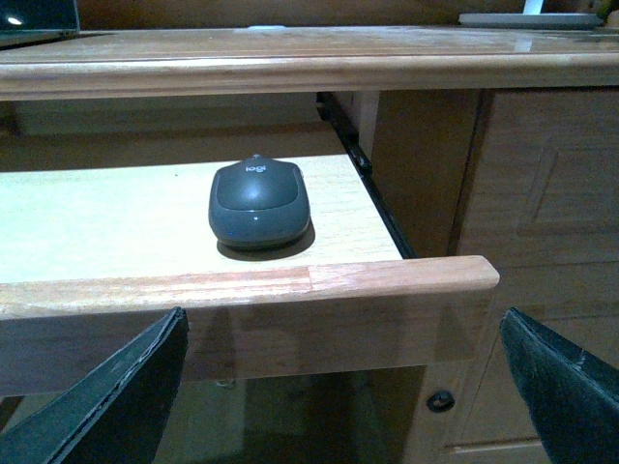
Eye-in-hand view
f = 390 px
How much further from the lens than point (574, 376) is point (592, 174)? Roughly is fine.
Just about 31 cm.
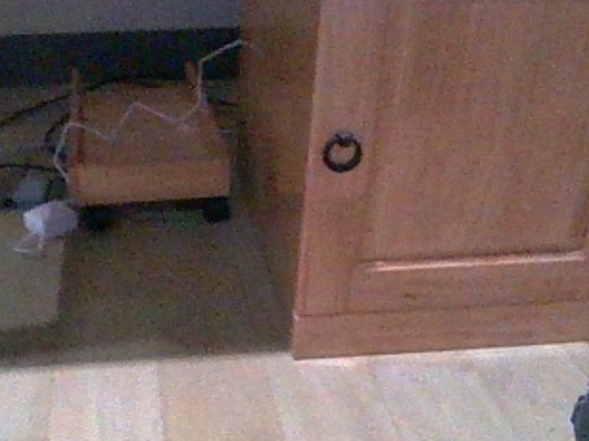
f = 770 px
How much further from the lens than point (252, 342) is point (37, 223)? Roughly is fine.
Just about 18 cm.
